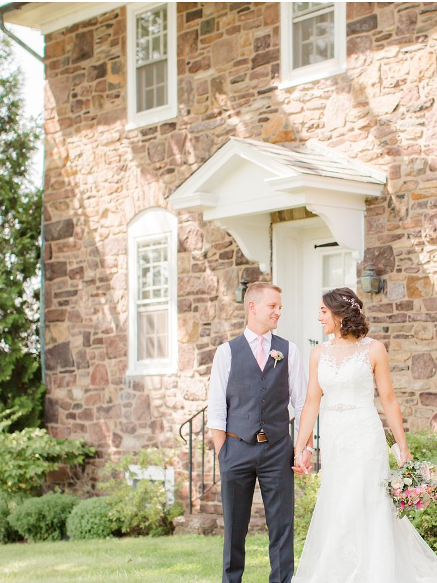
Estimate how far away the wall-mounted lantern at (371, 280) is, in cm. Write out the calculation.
Edges: (370, 266), (371, 294)
Real size ≈ 28.4 cm
Apparent size = √((371 − 370)² + (294 − 266)²) = 28 px
Focal length ≈ 1010 px
Depth = focal length × real size ÷ apparent size = 1010 × 28.4 ÷ 28 = 1024.4 cm
